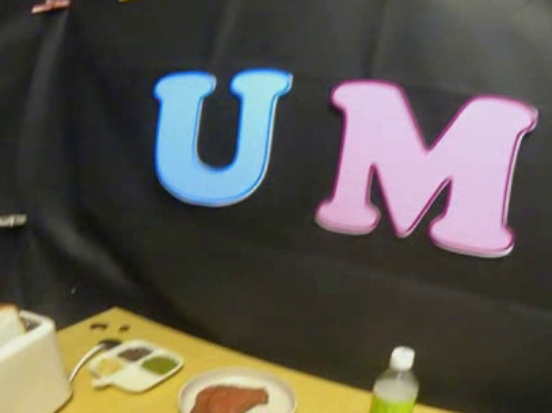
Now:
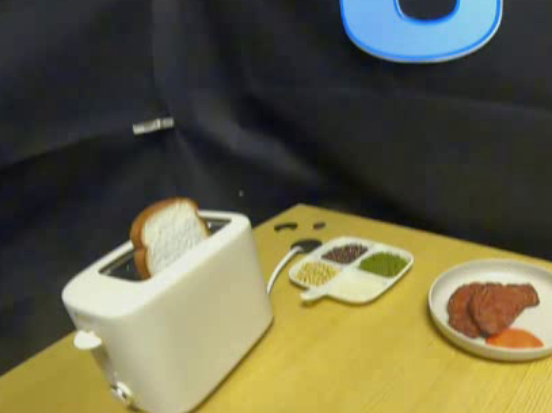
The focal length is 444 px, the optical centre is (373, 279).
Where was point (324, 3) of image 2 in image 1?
[146, 140]
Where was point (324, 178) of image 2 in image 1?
[136, 287]
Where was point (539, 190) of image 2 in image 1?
[285, 312]
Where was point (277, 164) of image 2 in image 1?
[102, 270]
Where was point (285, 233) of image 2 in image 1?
[96, 332]
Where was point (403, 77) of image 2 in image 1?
[193, 213]
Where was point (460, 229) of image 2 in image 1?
[230, 340]
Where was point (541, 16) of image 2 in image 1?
[296, 171]
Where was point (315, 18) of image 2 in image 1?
[139, 152]
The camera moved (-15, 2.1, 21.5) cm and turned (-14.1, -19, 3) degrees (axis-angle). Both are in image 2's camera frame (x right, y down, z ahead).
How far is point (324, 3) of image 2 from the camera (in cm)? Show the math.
Match in image 1: (146, 140)
Lens distortion: too large to triangulate
Depth: about 65.1 cm
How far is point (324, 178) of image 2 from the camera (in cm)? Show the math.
Match in image 1: (136, 287)
Lens distortion: too large to triangulate
Depth: about 90.0 cm
